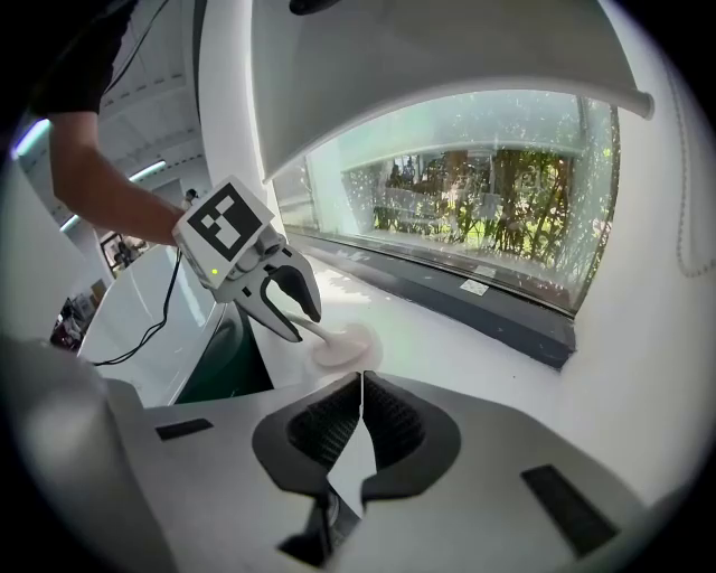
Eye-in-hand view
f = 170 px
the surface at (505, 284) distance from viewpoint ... 25.3 cm
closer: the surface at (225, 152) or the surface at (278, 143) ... the surface at (278, 143)
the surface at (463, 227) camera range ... 36.3 cm
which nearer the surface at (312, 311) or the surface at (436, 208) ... the surface at (312, 311)
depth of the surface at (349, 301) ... 36.3 cm
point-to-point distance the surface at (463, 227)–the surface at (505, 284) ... 17.9 cm
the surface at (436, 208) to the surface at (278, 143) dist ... 42.9 cm
